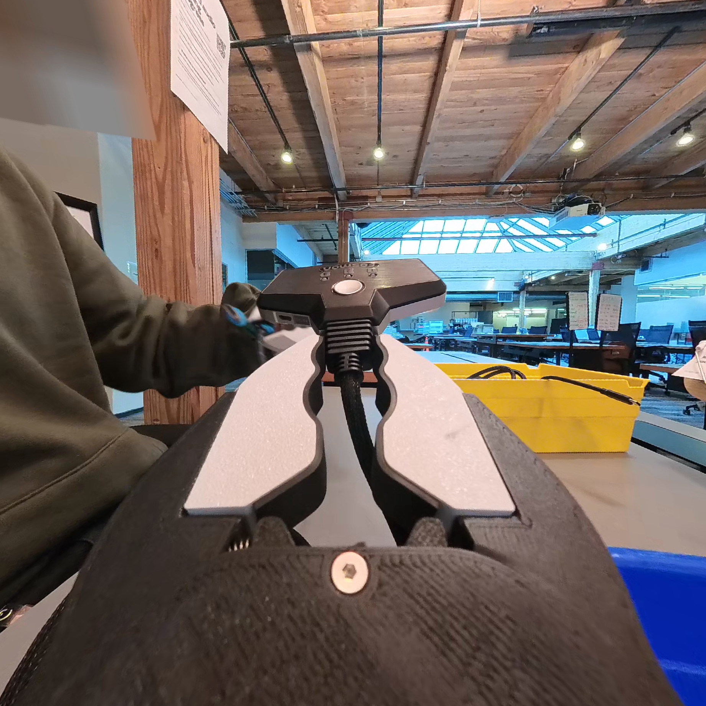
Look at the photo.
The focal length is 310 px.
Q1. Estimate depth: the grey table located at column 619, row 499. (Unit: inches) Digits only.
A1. 11.9

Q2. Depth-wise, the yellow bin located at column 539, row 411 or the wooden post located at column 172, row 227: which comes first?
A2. yellow bin

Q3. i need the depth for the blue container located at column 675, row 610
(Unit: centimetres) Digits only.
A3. 7.7

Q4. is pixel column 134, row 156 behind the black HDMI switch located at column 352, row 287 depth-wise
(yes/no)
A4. Yes.

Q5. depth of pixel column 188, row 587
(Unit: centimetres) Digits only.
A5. 4.7

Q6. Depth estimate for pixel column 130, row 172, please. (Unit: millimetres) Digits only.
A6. 2975

